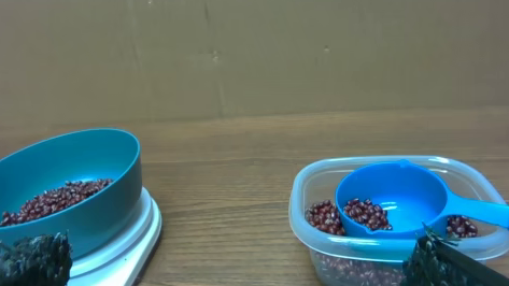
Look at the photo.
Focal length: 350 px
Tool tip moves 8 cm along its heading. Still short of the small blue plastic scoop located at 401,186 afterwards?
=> yes
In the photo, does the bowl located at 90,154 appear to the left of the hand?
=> yes
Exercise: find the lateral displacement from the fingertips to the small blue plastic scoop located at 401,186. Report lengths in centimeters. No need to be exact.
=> Close to 14 cm to the right.
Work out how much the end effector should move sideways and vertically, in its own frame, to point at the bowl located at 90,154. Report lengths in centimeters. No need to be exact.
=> Move the gripper 18 cm to the left and 13 cm down.
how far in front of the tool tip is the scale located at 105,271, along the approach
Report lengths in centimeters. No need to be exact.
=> Approximately 16 cm.
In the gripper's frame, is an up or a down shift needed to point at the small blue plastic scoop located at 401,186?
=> The gripper should go down.
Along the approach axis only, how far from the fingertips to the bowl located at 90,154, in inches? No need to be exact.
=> Roughly 11 in ahead of the tips.
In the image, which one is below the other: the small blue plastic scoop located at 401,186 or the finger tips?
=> The finger tips appear below the small blue plastic scoop located at 401,186 in the image.
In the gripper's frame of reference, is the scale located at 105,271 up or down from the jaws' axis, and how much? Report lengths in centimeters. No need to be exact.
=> Shift 18 cm down.
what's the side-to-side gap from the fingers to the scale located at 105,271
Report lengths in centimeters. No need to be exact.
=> Approximately 12 cm to the left.
